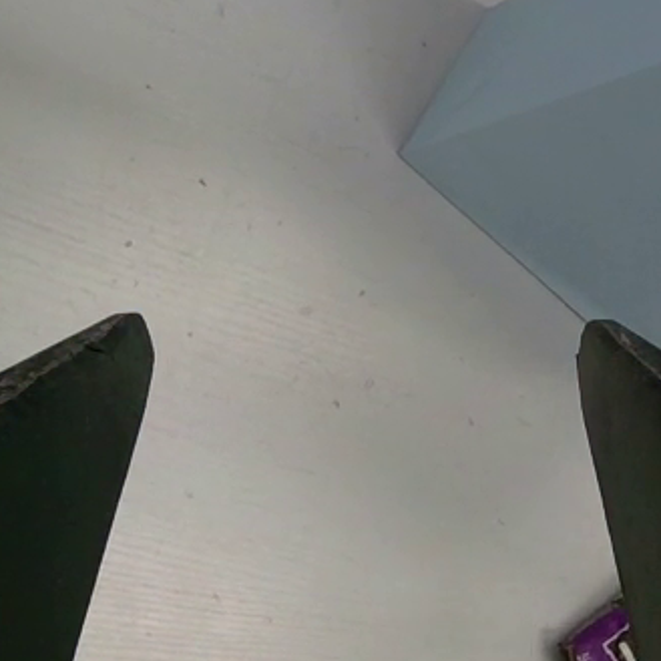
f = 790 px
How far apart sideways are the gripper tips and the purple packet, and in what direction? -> Right by 11.9 cm
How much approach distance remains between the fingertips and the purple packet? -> 2.0 cm
